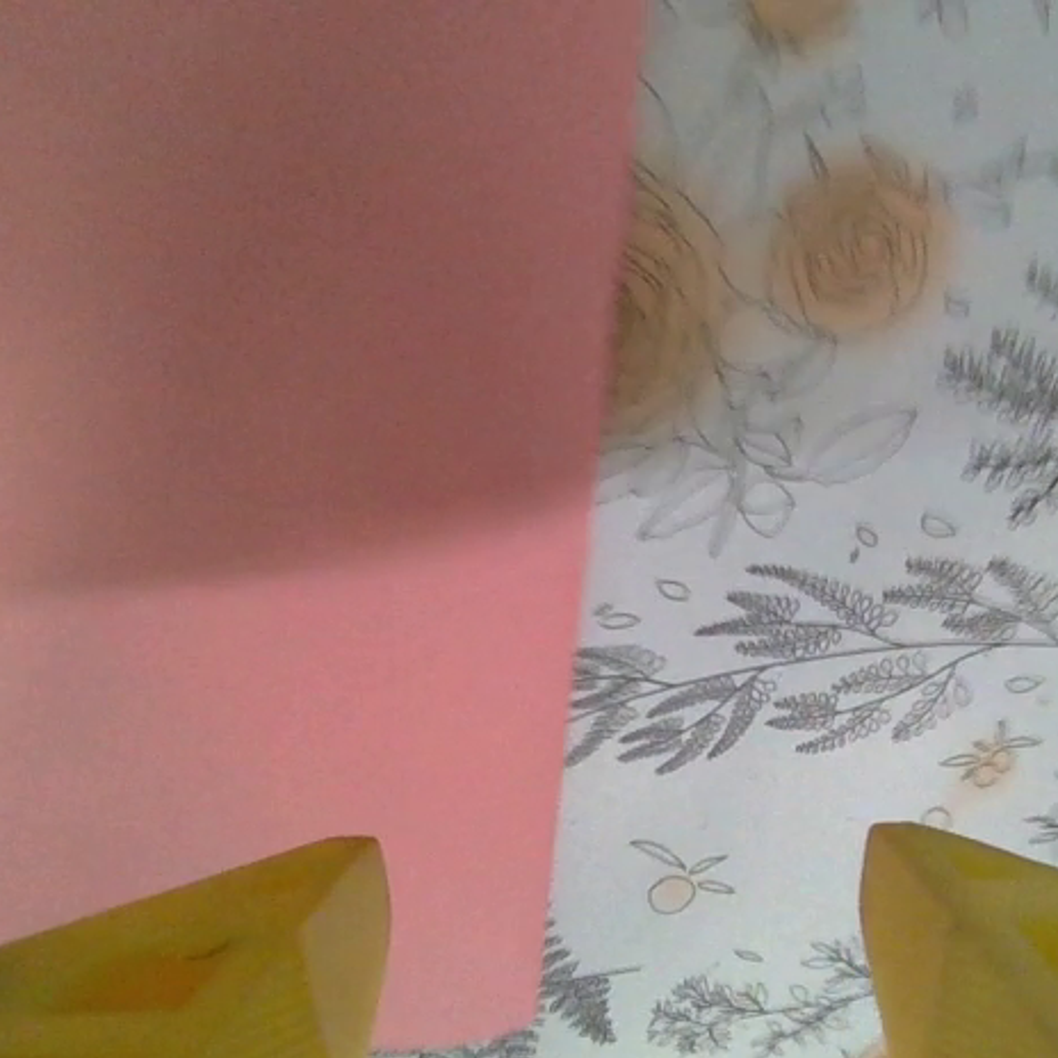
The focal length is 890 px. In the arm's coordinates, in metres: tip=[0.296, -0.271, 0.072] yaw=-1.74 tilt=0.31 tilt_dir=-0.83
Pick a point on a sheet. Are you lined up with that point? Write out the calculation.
Sheet: pixel (961, 530)
Where the gripper would land: (556, 685)
Gap right in the image ≈ 0.072 m
Gap up in the image ≈ 0.022 m
Image right, in the arm's axes = (cos(yaw), sin(yaw)) = (cos(-1.74), sin(-1.74)) = (-0.168, -0.986)
Image up, in the arm's axes = (-sin(yaw), cos(yaw)) = (0.986, -0.168)
Move = gap right × image right + gap up × image up = 0.072 × (-0.168, -0.986) + 0.022 × (0.986, -0.168) = (0.010, -0.075) m
Target = tip + move = (0.296, -0.271) + (0.010, -0.075) = (0.306, -0.346) m
Length of the move = √(0.010² + (-0.075)²) = 0.076 m
Lined up (within 0.02 m)? 0.076 ≥ 0.02, so no
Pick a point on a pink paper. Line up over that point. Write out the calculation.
Pink paper: pixel (251, 267)
Where the gripper would land: (556, 685)
Gap right in the image ≈ -0.041 m
Gap up in the image ≈ 0.067 m
Image right, in the arm's axes = (cos(yaw), sin(yaw)) = (cos(-1.74), sin(-1.74)) = (-0.168, -0.986)
Image up, in the arm's axes = (-sin(yaw), cos(yaw)) = (0.986, -0.168)
Move = gap right × image right + gap up × image up = -0.041 × (-0.168, -0.986) + 0.067 × (0.986, -0.168) = (0.073, 0.029) m
Target = tip + move = (0.296, -0.271) + (0.073, 0.029) = (0.369, -0.242) m
Length of the move = √(0.073² + 0.029²) = 0.079 m
Lined up before moving (within 0.02 m)? 0.079 ≥ 0.02, so no
